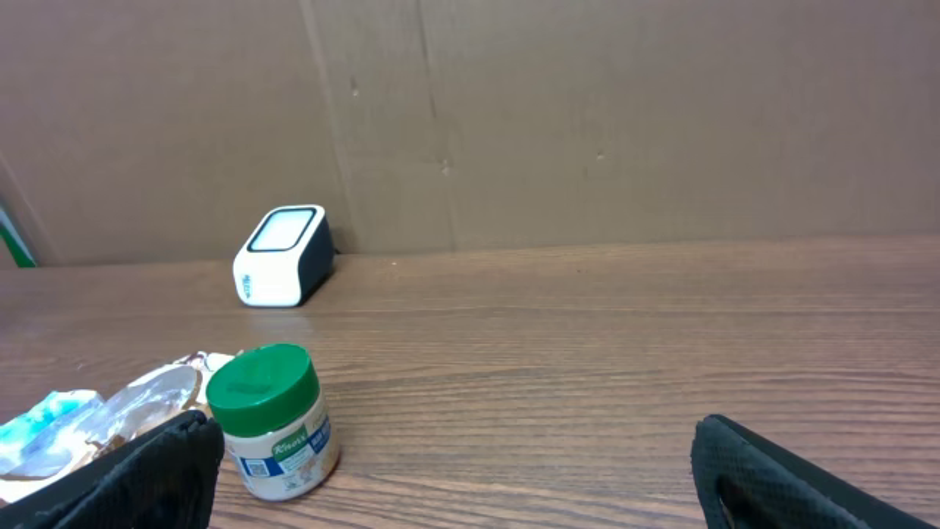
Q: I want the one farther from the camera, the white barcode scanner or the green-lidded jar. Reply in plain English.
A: The white barcode scanner is further.
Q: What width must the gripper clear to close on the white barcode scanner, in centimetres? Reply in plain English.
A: Just about 11.5 cm.
